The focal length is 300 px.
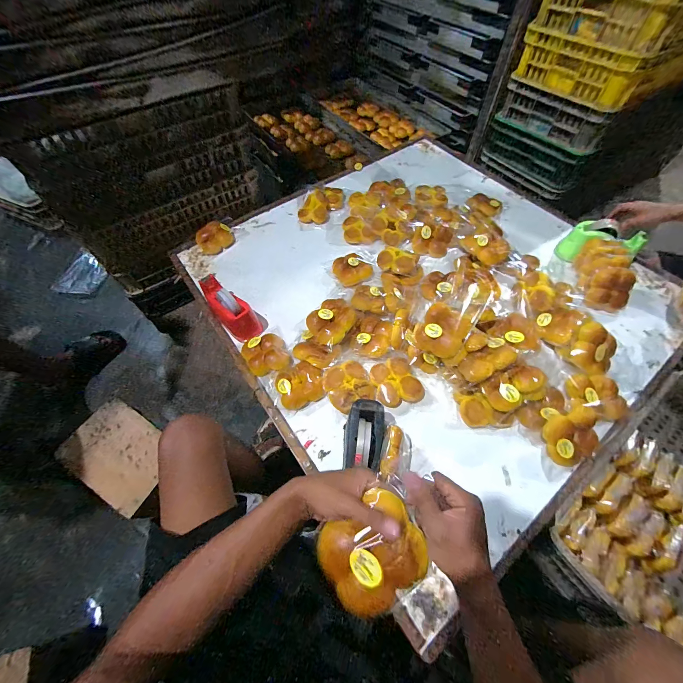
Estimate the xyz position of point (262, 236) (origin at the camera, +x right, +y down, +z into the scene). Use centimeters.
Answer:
(-26.8, -35.8, 100.8)

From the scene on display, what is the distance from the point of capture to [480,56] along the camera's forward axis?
1139 mm

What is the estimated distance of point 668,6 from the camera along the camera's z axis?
0.739 metres

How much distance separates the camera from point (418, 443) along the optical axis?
0.650 meters

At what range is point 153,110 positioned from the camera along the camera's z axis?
0.721m

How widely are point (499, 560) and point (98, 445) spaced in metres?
0.930

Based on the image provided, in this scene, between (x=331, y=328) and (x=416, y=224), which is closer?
(x=331, y=328)

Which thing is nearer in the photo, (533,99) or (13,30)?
(13,30)

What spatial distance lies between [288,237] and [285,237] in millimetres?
13

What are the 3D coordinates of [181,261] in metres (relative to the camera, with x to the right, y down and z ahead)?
(-0.513, -0.256, 0.952)

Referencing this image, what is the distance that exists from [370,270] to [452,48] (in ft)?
3.549

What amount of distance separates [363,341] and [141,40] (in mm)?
830

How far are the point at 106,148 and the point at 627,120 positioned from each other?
4.932ft

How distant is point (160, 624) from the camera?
31.0 cm

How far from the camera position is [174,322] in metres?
1.101

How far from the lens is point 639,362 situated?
71.3 cm

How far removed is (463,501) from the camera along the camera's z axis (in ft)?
1.111

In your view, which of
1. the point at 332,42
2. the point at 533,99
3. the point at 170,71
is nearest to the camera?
the point at 170,71

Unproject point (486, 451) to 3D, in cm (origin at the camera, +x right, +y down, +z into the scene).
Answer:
(30.7, 23.3, 62.7)

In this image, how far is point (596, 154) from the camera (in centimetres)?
100.9

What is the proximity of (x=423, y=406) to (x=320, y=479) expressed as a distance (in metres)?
0.379

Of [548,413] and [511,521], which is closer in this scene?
[511,521]

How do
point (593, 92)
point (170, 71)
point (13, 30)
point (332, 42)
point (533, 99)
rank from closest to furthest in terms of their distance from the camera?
point (13, 30)
point (170, 71)
point (593, 92)
point (533, 99)
point (332, 42)
